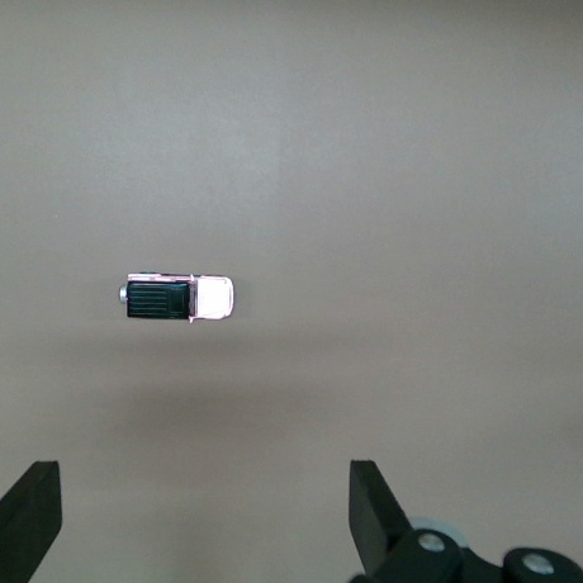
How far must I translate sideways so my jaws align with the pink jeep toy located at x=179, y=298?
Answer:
Left 5.7 centimetres
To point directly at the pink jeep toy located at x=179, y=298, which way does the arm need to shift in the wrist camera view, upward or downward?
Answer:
Up
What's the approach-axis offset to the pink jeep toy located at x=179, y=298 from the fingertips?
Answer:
40.4 centimetres
